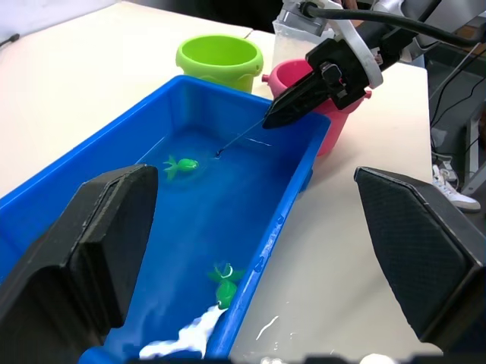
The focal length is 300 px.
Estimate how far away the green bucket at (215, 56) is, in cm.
40.2
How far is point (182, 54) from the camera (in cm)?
38.6
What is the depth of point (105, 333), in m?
0.07
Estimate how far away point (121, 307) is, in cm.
6.8
